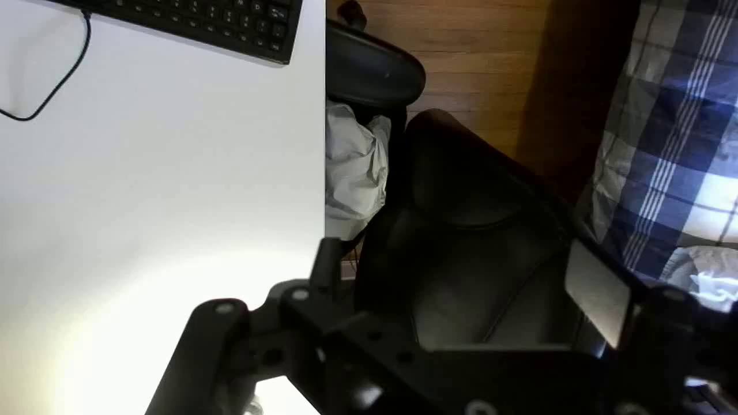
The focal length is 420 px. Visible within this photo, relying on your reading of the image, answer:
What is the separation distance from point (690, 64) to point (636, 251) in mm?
421

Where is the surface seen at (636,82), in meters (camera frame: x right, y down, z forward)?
(0.614, -0.295, 0.985)

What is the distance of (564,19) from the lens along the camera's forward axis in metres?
1.337

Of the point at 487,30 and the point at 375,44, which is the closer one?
the point at 375,44

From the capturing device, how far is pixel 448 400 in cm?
7.1

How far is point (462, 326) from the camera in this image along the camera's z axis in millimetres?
676

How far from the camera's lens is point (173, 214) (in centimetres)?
62.0

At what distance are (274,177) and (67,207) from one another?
283 millimetres

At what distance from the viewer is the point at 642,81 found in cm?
96.9

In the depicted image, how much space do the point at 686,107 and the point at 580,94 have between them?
2.083 feet

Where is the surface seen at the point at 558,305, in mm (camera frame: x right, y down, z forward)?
(245, 127, 557)

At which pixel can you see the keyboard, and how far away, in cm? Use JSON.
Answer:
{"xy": [230, 23], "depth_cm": 49.8}

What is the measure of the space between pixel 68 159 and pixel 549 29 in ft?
4.403

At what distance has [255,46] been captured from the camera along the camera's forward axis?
514mm

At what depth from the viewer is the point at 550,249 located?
1.893ft

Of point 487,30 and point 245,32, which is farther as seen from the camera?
point 487,30

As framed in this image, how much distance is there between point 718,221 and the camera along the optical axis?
0.878 m

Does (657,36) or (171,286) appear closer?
(171,286)
